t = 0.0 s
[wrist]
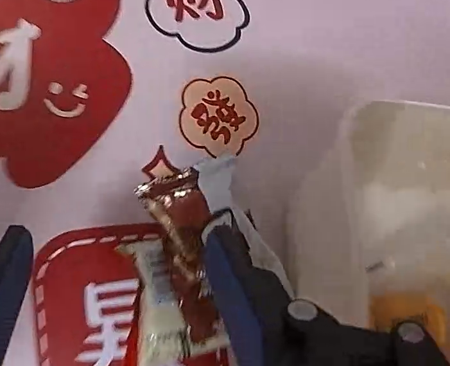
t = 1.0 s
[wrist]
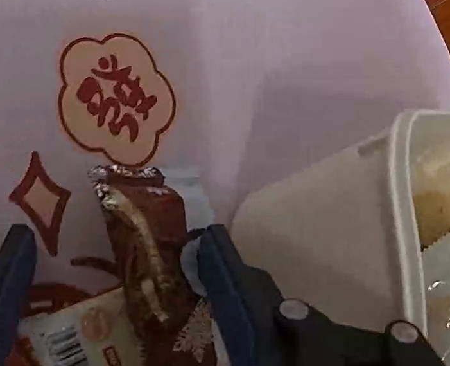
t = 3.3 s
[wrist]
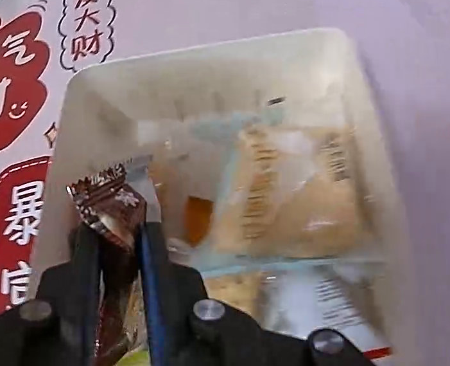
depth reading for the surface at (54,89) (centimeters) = 43.5
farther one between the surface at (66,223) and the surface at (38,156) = surface at (38,156)
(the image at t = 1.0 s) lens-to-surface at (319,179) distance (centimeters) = 12.0
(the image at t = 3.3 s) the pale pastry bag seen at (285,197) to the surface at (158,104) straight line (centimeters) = 17.0
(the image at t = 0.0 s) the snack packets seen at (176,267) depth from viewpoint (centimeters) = 17.8
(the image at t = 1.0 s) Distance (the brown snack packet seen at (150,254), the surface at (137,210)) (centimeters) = 1.4
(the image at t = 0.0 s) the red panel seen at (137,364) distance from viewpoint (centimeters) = 17.0
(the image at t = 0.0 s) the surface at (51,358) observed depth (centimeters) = 17.2
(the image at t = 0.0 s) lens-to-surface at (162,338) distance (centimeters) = 17.1
